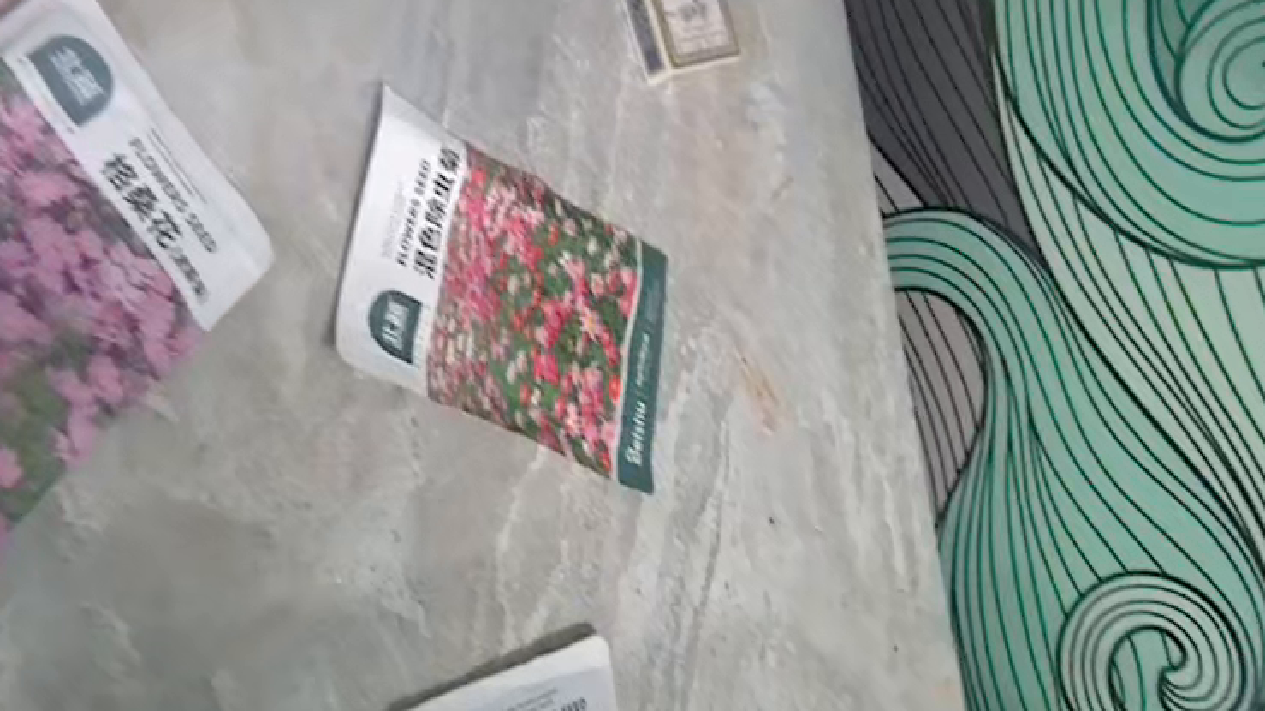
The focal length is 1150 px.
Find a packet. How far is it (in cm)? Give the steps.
Position in the image: (493, 295)
Edges: (467, 410), (559, 196)
Size in pixels = sqrt((559 - 467)^2 + (410 - 196)^2) = 233 px
Physical size ≈ 10.2 cm
Distance = focal length * physical size / size in pixels = 1150 * 10.2 / 233 = 50.3 cm
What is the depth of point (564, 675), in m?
0.46
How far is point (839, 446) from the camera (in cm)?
61.9
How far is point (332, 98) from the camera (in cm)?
44.0
